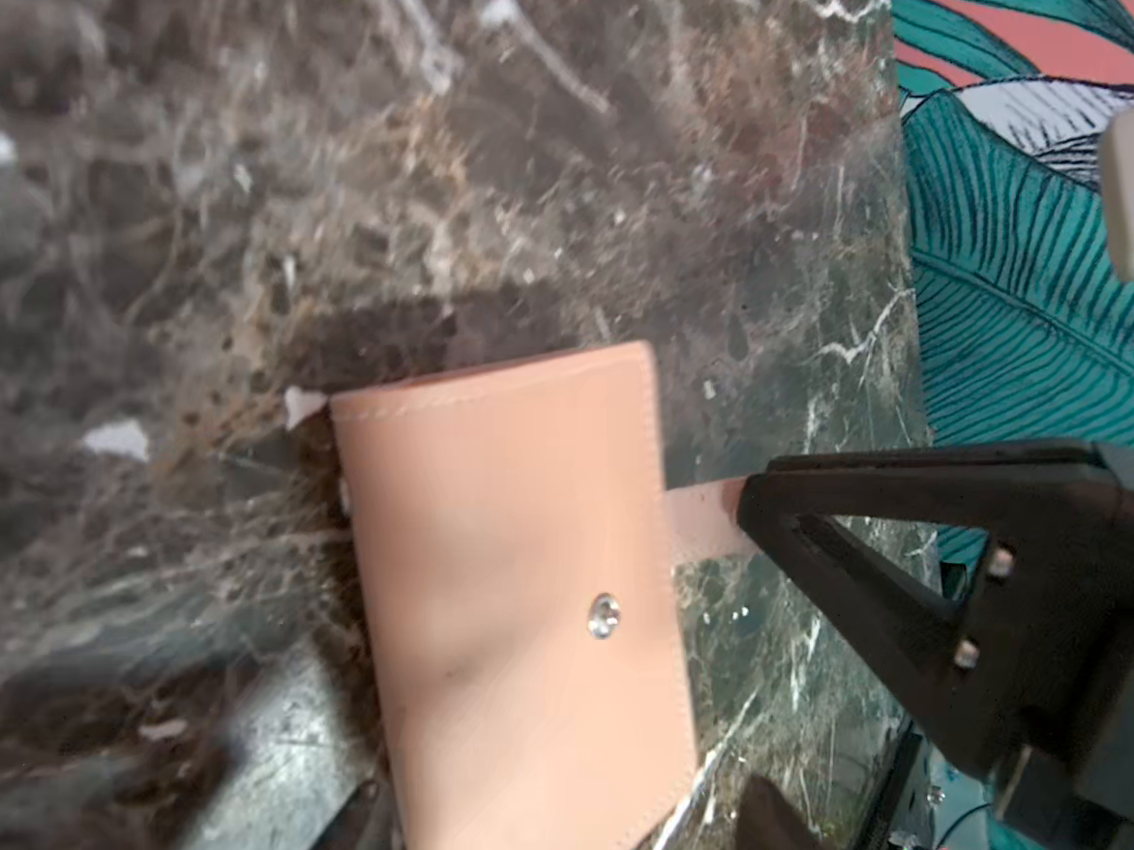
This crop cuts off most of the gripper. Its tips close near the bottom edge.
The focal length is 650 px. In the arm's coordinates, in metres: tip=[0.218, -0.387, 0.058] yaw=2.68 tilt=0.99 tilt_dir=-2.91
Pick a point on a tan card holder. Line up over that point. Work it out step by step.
Tan card holder: at (502, 467)
Where the gripper would land: (426, 769)
Error right in the picture: about 0.010 m
Error up in the picture: about 0.049 m
Picture right, in the arm's axes = (cos(yaw), sin(yaw)) = (cos(2.68), sin(2.68)) = (-0.895, 0.445)
Picture up, in the arm's axes = (-sin(yaw), cos(yaw)) = (-0.445, -0.895)
Move = error right * picture right + error up * picture up = 0.010 * (-0.895, 0.445) + 0.049 * (-0.445, -0.895) = (-0.031, -0.039) m
Target = tip + move = (0.218, -0.387) + (-0.031, -0.039) = (0.187, -0.426) m
Distance to move = sqrt((-0.031)^2 + (-0.039)^2) = 0.050 m
Lined up before the move (within 0.02 m)? 0.050 >= 0.02, so no
